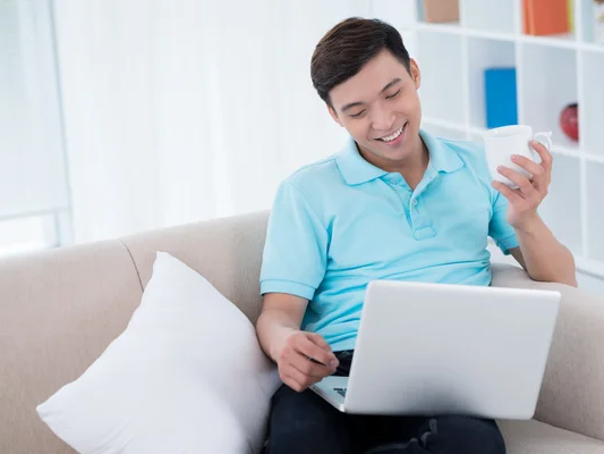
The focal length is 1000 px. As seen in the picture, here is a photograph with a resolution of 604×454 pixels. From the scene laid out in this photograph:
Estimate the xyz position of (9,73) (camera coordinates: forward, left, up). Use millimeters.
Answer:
(3346, 974, 512)

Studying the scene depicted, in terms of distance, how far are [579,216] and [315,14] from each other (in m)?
1.30

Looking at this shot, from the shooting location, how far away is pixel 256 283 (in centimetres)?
197

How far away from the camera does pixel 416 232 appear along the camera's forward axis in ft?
6.11

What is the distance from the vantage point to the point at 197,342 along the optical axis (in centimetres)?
170

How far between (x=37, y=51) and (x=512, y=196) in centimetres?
215

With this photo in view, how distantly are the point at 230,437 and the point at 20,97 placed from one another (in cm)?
211

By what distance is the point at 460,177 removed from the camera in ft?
6.39

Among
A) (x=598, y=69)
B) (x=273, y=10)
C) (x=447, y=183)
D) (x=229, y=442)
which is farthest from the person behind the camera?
(x=273, y=10)

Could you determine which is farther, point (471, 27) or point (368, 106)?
point (471, 27)

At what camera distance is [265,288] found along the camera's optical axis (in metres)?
1.84

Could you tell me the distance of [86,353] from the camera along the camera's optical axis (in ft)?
5.80

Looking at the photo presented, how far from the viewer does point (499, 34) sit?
135 inches

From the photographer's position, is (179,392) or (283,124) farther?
(283,124)

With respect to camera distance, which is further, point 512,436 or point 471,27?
point 471,27

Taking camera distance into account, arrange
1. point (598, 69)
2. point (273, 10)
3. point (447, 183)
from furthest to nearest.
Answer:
1. point (273, 10)
2. point (598, 69)
3. point (447, 183)

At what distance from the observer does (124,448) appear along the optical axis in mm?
1570

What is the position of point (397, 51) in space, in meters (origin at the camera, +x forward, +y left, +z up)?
(1.87, -0.18, 0.33)

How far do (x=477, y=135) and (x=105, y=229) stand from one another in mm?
1400

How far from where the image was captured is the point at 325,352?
1.57m

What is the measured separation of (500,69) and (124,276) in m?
2.18

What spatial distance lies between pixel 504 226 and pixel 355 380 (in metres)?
0.64

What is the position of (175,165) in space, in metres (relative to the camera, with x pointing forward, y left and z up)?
(3.72, 0.47, 0.23)
